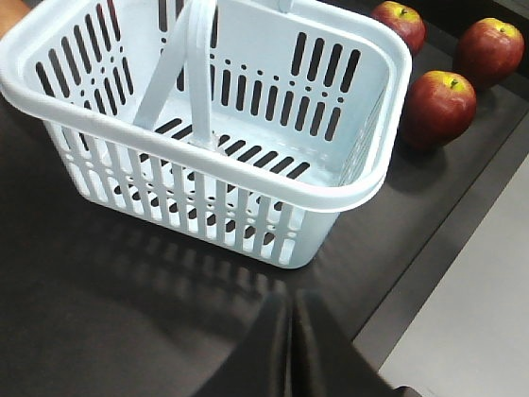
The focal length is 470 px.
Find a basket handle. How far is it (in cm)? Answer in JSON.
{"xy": [187, 44], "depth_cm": 23.3}
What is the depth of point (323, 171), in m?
0.474
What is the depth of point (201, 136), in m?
0.276
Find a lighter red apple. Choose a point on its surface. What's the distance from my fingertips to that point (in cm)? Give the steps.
Where the fingertips would meet: pixel (292, 324), depth ≈ 12.0 cm
Lighter red apple: pixel (439, 109), depth ≈ 46.2 cm
Forward = object depth − fingertip depth = 46.2 − 12.0 = 34.2 cm
Right of the fingertips ≈ 14.6 cm
Down from the fingertips ≈ -12.7 cm
Straight-line distance = √(forward² + right² + down²) = √(34.2² + 14.6² + (-12.7)²) = 39.3 cm
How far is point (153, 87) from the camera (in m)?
0.258
